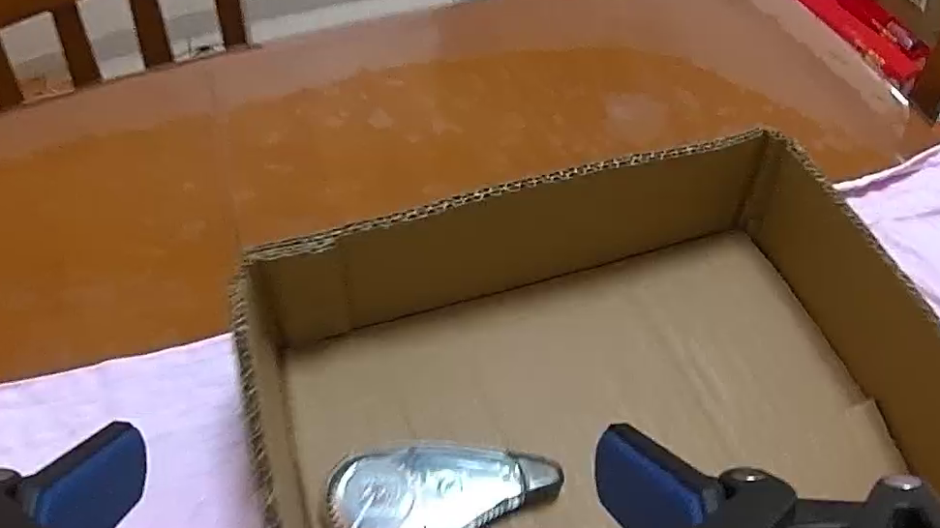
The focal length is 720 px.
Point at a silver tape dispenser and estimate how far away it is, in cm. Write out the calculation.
Pixel: (440, 494)
Edges: (323, 513), (563, 473)
Apparent span = √((563 - 323)² + (513 - 473)²) = 243 px
Physical span ≈ 8.8 cm
Distance = focal length · physical span / apparent span = 720 · 8.8 / 243 = 26.1 cm
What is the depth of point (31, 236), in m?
0.391
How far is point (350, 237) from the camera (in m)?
0.280
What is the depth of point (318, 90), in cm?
46.1
